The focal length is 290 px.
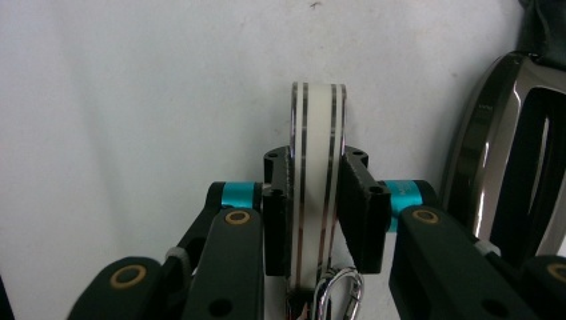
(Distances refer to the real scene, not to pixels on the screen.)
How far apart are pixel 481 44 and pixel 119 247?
165 mm

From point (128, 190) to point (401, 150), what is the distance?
0.356 ft

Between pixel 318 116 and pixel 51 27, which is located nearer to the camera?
pixel 318 116

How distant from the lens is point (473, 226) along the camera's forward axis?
3.79 inches

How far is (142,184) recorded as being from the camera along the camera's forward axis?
0.116m

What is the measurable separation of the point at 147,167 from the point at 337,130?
77 mm

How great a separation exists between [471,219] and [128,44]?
141 mm

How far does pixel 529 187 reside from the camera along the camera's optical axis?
3.85 inches

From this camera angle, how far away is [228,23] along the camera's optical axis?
113mm

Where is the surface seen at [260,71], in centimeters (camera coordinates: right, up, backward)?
(-0.8, 3.4, -11.3)

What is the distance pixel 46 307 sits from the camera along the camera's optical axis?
118mm

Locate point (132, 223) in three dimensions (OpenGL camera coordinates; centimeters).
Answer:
(-6.0, -2.6, -11.6)

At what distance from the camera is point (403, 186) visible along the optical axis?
0.080 metres

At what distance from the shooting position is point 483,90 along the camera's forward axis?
99mm

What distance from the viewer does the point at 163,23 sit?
11.4 centimetres
